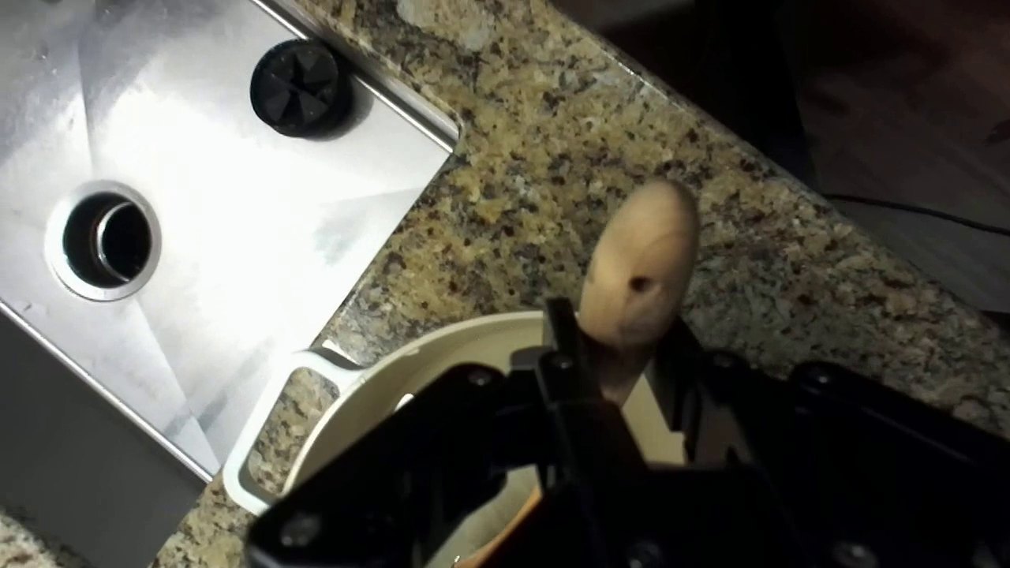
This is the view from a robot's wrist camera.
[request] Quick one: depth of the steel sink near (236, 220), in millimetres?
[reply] 535
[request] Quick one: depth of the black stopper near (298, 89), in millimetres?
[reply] 494
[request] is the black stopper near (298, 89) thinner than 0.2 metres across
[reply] Yes.
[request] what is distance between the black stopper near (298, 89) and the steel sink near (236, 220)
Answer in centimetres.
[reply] 13.6
